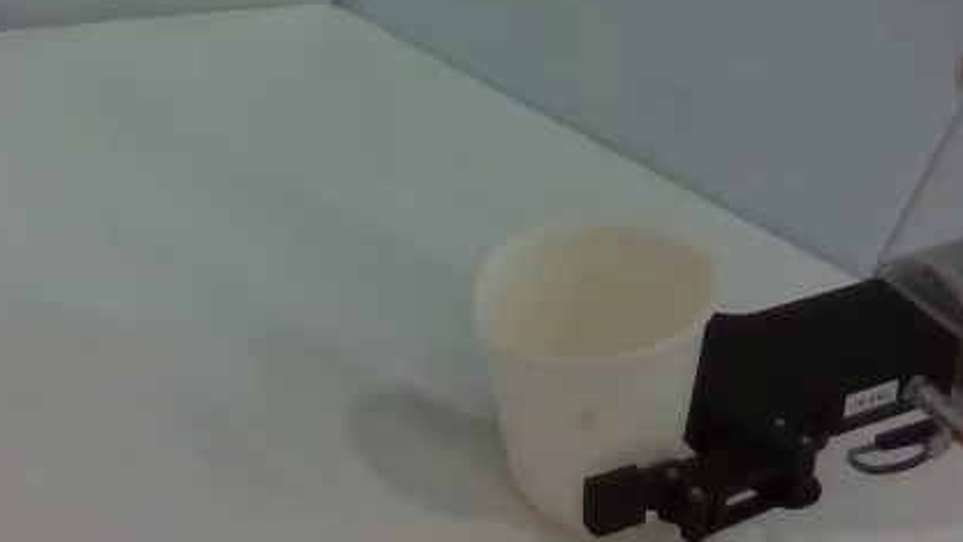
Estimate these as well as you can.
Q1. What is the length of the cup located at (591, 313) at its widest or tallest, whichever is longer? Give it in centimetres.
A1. 9.8 cm.

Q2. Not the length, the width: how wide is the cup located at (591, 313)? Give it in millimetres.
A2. 62 mm.

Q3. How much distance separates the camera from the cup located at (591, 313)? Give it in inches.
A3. 18.6 in.

